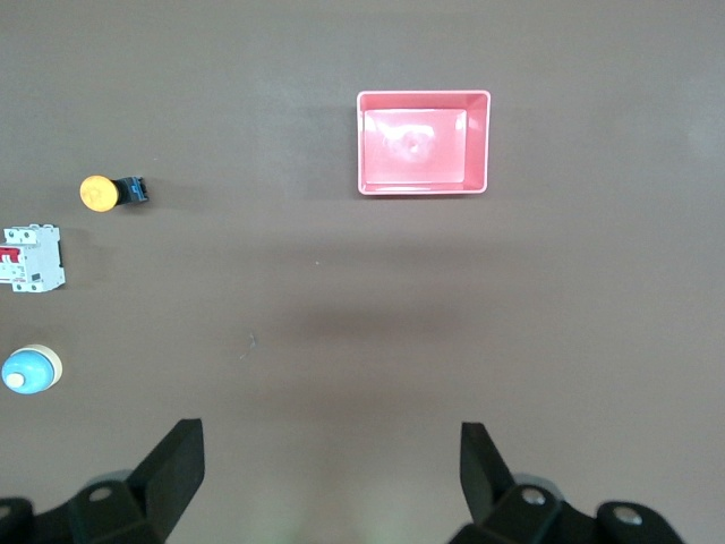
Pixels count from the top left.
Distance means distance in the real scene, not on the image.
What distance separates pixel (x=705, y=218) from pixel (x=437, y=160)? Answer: 368 millimetres
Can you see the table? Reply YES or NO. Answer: YES
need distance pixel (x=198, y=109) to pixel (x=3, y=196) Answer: 271 millimetres or so.
